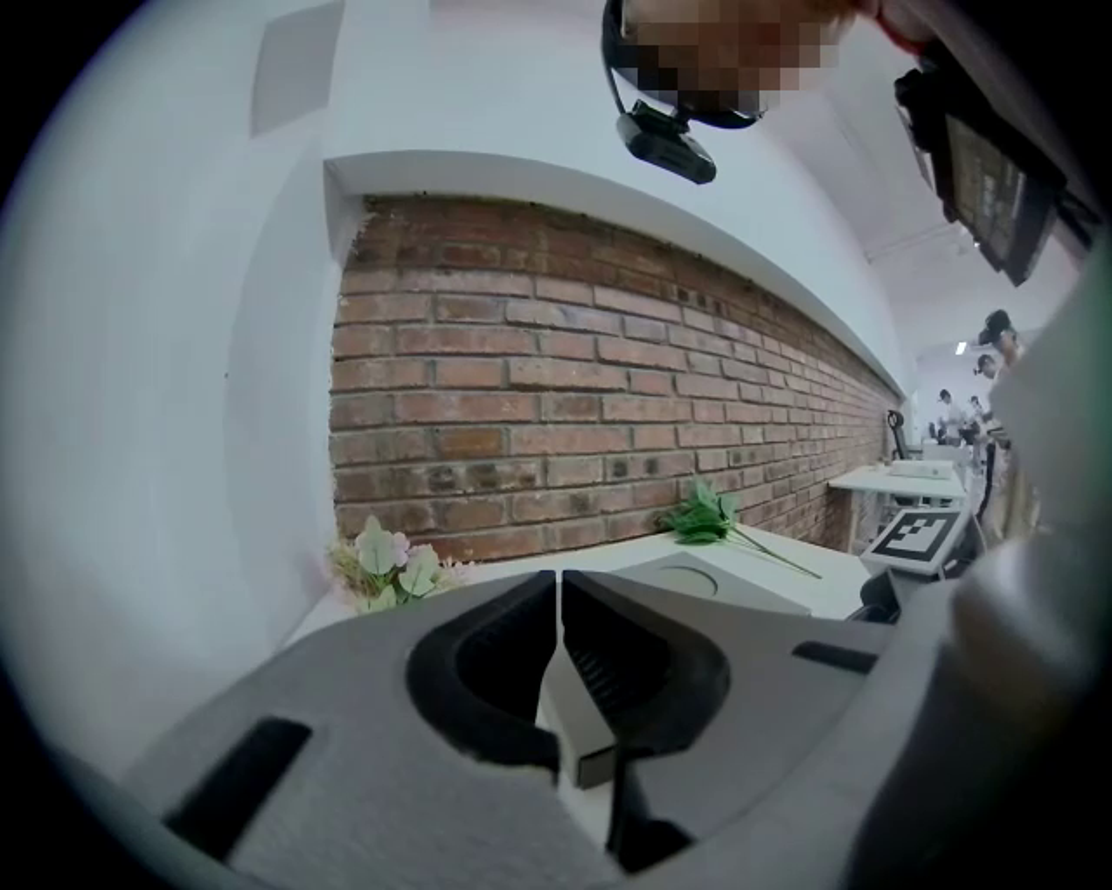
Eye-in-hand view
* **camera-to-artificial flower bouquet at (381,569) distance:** 25.3cm
